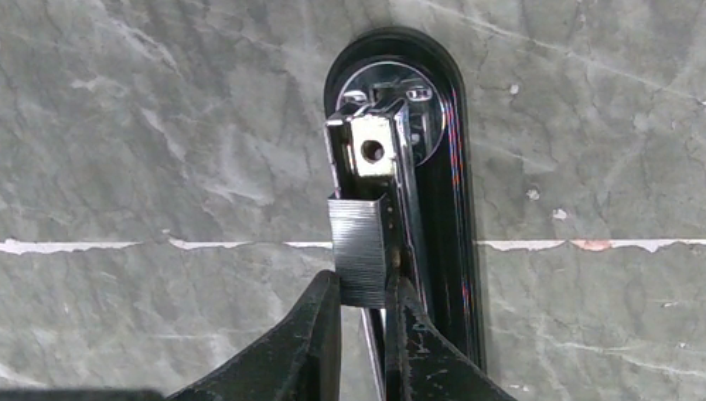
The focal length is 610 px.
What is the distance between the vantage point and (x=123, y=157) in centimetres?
19.7

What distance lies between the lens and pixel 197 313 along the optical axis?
212mm

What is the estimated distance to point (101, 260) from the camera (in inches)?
8.49

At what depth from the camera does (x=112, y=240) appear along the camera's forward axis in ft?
0.692

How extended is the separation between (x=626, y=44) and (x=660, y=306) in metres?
0.073

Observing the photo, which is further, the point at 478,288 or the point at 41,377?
the point at 41,377

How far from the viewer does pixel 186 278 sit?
20.7cm

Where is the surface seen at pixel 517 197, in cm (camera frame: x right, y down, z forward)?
(4.5, -0.1, 16.4)

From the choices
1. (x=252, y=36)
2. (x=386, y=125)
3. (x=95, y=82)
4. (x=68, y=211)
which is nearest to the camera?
(x=386, y=125)

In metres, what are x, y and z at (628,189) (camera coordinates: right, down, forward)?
(0.072, -0.003, 0.154)

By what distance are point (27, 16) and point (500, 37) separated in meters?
0.140

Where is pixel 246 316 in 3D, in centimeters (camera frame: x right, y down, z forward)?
(-3.5, 3.9, 20.6)

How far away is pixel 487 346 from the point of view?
18.4cm

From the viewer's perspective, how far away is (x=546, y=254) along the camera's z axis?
0.167 m

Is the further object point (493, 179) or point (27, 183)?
point (27, 183)

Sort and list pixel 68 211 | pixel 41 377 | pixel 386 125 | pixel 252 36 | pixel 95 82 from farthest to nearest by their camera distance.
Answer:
pixel 41 377
pixel 68 211
pixel 95 82
pixel 252 36
pixel 386 125

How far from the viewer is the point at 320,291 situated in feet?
0.414

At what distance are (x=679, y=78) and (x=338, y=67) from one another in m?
0.085

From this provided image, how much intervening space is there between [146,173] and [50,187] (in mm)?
39

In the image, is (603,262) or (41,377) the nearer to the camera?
(603,262)

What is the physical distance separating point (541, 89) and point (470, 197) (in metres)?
0.034

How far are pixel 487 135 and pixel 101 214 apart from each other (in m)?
0.130

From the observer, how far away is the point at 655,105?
0.478 ft
